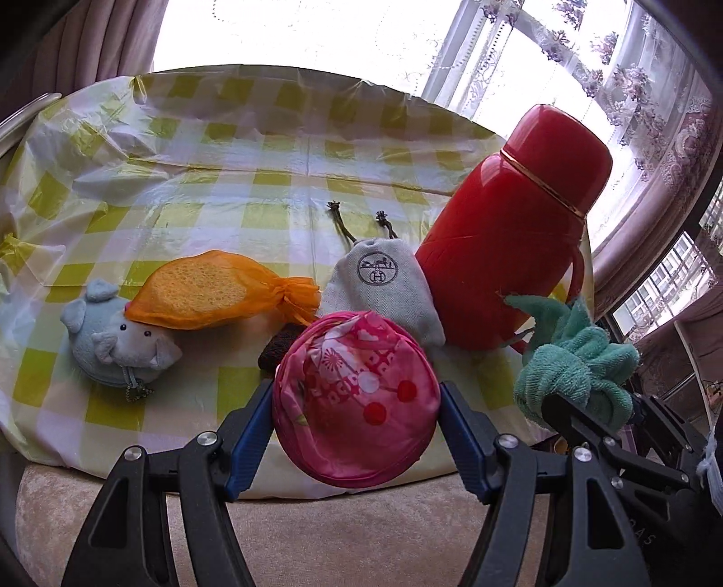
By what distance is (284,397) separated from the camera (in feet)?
0.320

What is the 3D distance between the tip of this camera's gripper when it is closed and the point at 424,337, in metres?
0.097

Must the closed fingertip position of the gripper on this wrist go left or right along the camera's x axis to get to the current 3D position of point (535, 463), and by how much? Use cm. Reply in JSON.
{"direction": "right", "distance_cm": 5.1}

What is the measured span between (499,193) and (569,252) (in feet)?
0.235

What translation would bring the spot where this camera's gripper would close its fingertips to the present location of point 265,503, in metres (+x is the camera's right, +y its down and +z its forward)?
(-0.057, 0.086, 0.005)

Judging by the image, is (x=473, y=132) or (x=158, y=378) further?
(x=473, y=132)

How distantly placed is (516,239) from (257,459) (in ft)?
0.667

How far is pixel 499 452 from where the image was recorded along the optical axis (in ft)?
0.222

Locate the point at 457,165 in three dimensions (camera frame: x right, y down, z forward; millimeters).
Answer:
(207, -300, 488)

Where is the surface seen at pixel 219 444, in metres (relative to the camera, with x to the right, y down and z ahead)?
(-0.042, 0.041, 0.070)

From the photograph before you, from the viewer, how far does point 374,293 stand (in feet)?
0.715

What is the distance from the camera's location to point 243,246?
10.43 inches

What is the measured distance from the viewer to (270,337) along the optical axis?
211 millimetres

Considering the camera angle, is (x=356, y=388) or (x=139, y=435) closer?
(x=356, y=388)

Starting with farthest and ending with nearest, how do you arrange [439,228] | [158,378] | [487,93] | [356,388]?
1. [487,93]
2. [439,228]
3. [158,378]
4. [356,388]

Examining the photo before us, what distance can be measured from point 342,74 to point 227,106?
23.6 cm

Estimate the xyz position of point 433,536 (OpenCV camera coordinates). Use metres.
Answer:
(0.054, 0.160, 0.143)

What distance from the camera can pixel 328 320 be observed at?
11.4cm

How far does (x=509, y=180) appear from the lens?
0.539 feet

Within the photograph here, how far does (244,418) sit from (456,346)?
0.219 meters

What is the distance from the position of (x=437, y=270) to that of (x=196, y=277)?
0.630 ft

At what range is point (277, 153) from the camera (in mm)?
405

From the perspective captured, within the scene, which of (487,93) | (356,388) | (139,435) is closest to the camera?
(356,388)

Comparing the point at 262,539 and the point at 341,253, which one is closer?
the point at 262,539

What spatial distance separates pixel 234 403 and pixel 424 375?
0.133 m

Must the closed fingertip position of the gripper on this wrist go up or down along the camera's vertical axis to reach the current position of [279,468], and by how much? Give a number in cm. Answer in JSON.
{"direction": "down", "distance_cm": 6.6}

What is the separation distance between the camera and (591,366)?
0.117 m
